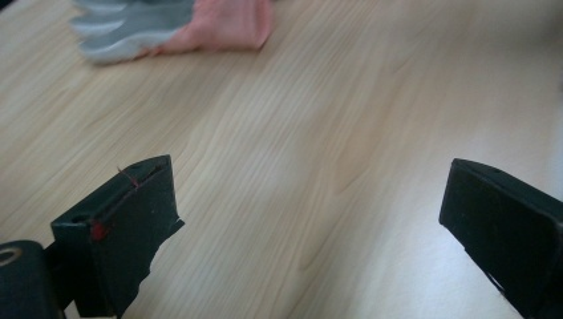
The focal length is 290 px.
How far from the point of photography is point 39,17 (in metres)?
0.350

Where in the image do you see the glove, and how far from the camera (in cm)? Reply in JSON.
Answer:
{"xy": [179, 27], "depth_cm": 26.7}

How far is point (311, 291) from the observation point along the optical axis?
7.06 inches

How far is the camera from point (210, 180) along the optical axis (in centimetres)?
22.2

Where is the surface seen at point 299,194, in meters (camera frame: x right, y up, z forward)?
(0.013, -0.025, 0.210)

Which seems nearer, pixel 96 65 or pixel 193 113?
pixel 193 113

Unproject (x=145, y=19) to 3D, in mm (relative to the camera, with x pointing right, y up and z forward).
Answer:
(-130, 135, 274)

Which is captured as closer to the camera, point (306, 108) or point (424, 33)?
point (306, 108)

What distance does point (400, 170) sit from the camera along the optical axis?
0.212 meters

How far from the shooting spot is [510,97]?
0.232m

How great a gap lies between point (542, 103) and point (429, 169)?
0.112m

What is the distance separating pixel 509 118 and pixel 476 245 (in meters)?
0.201

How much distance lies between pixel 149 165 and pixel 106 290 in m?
0.033

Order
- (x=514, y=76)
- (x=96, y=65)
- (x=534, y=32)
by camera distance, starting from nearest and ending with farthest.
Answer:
1. (x=514, y=76)
2. (x=534, y=32)
3. (x=96, y=65)

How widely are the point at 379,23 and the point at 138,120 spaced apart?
0.816 feet

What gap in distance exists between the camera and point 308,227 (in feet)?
0.650

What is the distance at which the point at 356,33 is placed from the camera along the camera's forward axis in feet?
0.928

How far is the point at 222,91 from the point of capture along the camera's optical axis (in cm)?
26.5
